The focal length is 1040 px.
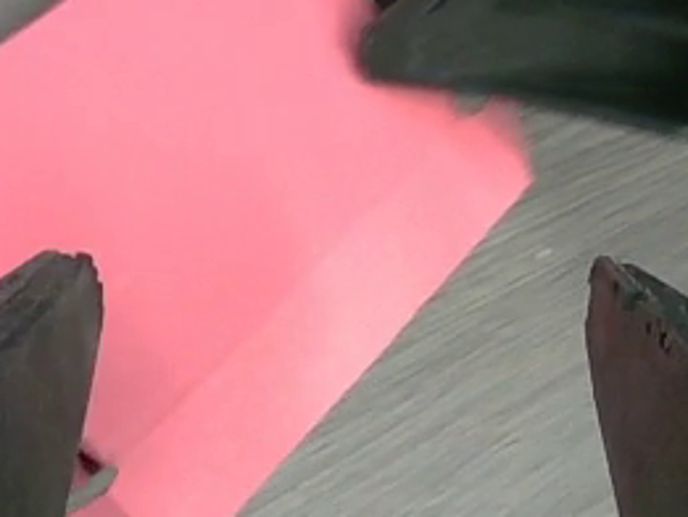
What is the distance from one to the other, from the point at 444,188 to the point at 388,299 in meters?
0.03

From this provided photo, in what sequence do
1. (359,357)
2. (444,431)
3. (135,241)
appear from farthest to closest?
(444,431) > (359,357) > (135,241)

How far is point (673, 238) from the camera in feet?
1.12

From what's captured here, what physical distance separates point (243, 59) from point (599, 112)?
8.1 centimetres

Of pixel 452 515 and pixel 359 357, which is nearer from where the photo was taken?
pixel 359 357

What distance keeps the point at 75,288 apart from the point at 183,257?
0.08m

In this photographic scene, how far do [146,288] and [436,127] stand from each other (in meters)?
0.08

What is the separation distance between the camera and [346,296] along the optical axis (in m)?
0.23

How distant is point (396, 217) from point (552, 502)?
0.378 feet

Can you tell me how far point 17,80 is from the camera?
0.688ft

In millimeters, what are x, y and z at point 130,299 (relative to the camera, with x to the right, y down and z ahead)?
(-43, 8, 211)

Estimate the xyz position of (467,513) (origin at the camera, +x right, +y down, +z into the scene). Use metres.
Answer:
(0.035, 0.070, 0.296)

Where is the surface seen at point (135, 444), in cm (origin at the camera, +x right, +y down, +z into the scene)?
(-4.0, 3.6, 20.5)

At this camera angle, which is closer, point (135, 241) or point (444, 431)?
point (135, 241)

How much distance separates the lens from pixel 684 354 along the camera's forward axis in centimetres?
10.6

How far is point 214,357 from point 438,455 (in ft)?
0.32

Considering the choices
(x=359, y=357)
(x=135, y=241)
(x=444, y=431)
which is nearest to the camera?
(x=135, y=241)

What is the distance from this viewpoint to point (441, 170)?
0.826 ft

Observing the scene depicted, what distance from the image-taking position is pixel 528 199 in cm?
31.2

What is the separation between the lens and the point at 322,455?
0.27 m

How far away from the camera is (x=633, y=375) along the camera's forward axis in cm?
12.5

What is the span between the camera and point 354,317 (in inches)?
9.25

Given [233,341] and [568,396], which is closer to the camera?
[233,341]
